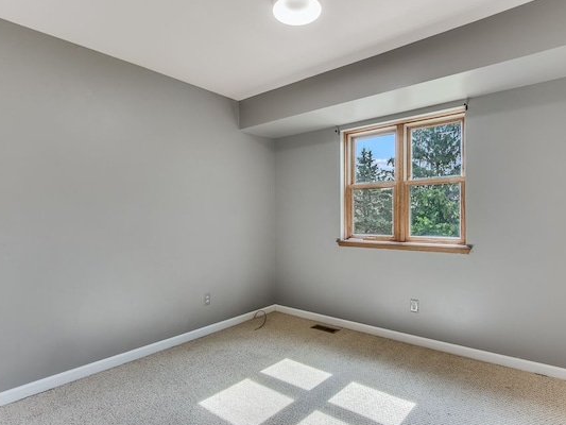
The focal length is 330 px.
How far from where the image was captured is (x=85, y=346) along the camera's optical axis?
2551 mm

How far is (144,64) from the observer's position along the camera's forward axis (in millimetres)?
2846

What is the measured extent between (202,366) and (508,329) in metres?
2.45

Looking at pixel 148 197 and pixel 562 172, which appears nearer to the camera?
pixel 562 172

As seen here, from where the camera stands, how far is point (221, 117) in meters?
3.57

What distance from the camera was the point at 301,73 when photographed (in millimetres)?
3013

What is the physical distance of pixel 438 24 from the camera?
2194 millimetres

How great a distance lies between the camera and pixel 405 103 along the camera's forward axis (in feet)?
9.34

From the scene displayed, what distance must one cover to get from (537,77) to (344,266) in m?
2.32

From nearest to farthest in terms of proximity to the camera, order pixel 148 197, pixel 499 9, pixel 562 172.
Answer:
pixel 499 9 → pixel 562 172 → pixel 148 197

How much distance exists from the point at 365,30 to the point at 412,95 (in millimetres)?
675

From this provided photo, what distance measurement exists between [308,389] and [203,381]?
0.77 metres

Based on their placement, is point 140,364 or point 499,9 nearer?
point 499,9

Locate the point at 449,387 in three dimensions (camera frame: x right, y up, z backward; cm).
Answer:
(116, -122, -228)

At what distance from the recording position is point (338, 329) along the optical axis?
11.4 ft

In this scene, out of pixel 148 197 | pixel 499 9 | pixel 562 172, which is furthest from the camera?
pixel 148 197

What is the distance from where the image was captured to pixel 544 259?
242 centimetres

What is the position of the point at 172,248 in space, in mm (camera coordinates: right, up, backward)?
(-1040, -334, -3140)

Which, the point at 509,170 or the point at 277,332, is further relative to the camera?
the point at 277,332

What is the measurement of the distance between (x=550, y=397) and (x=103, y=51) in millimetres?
4047

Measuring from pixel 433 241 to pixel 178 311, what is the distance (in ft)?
8.18

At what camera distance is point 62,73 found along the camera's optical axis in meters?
2.45

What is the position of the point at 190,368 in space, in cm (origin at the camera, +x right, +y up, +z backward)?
(-73, -123, -265)
